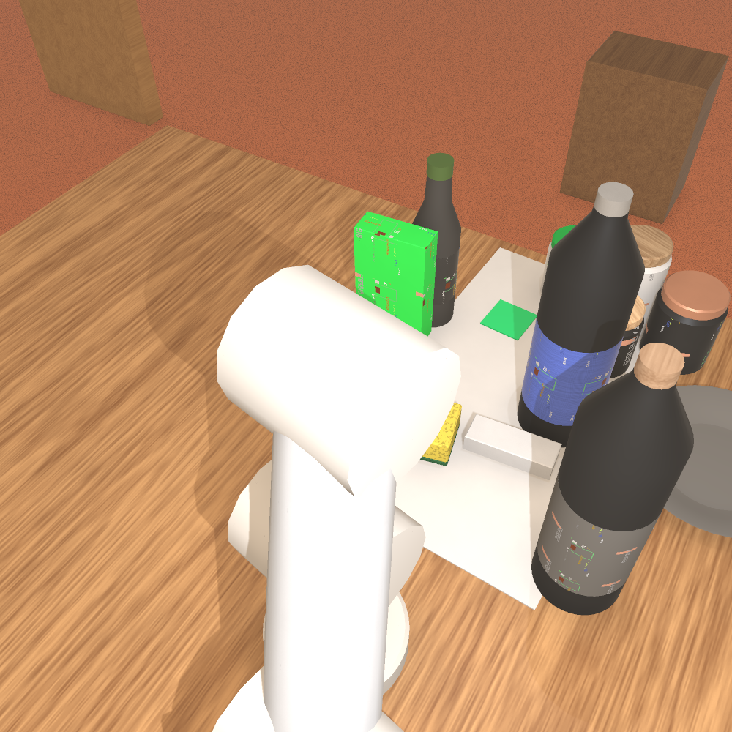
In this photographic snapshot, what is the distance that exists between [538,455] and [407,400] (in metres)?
0.43

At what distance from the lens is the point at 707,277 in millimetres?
879

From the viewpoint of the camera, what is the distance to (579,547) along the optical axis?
0.64 m

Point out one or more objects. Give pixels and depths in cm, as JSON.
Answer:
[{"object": "bottle", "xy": [581, 315], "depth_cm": 70.2}, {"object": "jar", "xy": [688, 316], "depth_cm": 85.0}]

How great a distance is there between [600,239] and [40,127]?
302.2cm

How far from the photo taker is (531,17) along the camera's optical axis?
147.66 inches

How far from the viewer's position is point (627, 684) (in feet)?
2.21

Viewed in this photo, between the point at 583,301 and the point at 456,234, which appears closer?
the point at 583,301

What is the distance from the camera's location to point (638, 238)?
88.3 centimetres

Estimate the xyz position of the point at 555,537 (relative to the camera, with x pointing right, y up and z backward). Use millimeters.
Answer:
(167, -151, -661)

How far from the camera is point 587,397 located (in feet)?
1.93

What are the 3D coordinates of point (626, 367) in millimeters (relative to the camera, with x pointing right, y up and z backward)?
(317, -1, -911)

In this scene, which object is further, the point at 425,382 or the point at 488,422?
the point at 488,422

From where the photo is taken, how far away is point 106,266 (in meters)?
1.08

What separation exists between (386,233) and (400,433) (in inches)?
18.32

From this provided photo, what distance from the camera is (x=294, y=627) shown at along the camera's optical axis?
44.5cm

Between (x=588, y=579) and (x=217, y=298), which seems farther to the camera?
(x=217, y=298)

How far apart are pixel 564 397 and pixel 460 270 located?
33.2cm
